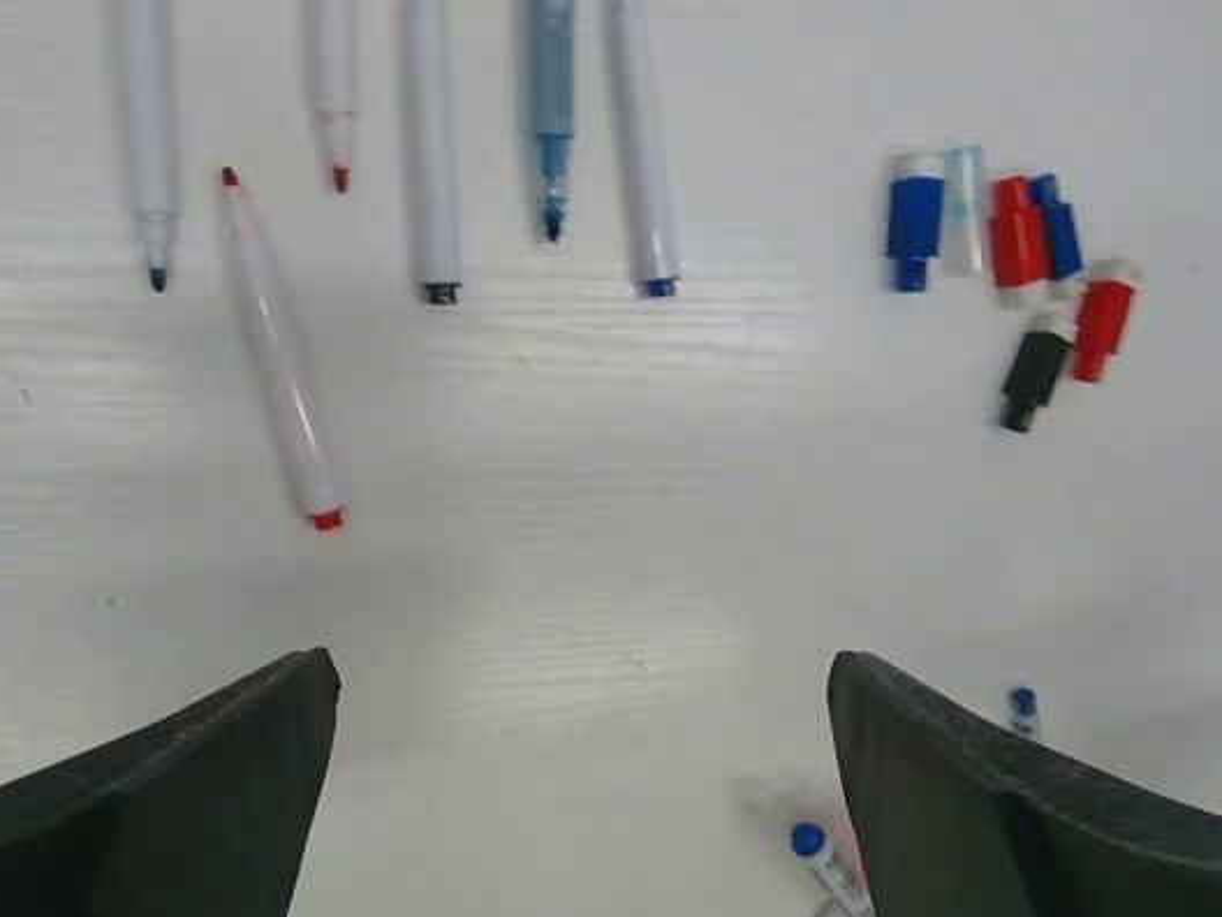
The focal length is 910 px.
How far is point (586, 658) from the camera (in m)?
0.272
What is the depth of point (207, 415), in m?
0.218
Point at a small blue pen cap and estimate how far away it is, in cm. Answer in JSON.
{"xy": [808, 834], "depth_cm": 28.7}
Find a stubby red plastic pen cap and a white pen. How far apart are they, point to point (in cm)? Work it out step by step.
Stubby red plastic pen cap: at (1107, 306), depth ≈ 30.7 cm
White pen: at (274, 325), depth ≈ 21.9 cm
Gap in the image plane ≈ 25.3 cm
Depth gap = 30.7 − 21.9 = 8.8 cm
Distance = √(gap in the image plane² + depth gap²) = √(25.3² + 8.8²) = 26.8 cm
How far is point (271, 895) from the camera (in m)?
0.124
